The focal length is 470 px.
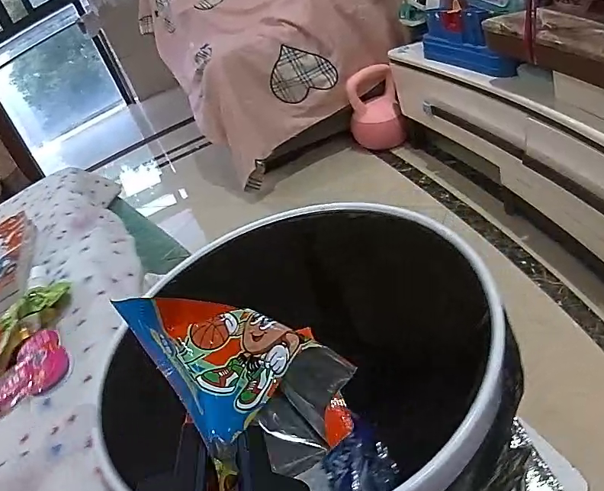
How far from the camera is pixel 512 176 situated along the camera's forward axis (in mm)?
966

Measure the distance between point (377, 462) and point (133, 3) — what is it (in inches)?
142.93

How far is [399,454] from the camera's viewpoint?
0.27 meters

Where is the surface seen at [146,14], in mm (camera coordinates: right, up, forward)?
(-668, 1110, 1928)

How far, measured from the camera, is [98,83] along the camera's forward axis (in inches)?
132.75

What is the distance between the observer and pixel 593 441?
22.57 inches

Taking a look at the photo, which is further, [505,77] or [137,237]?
[505,77]

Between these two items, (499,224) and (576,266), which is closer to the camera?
(576,266)

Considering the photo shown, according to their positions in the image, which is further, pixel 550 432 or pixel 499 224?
pixel 499 224

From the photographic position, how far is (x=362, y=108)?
1427mm

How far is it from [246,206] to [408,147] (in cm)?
54.7

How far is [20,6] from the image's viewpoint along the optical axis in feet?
9.44

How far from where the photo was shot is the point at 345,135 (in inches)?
64.95

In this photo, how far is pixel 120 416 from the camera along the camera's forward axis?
0.21 metres

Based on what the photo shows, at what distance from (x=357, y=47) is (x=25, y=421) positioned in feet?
4.47

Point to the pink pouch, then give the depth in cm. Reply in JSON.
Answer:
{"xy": [1, 396], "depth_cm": 13.5}

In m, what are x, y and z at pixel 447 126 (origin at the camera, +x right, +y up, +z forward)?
(0.383, 0.313, 1.159)

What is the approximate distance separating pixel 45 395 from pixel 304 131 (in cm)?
134.2
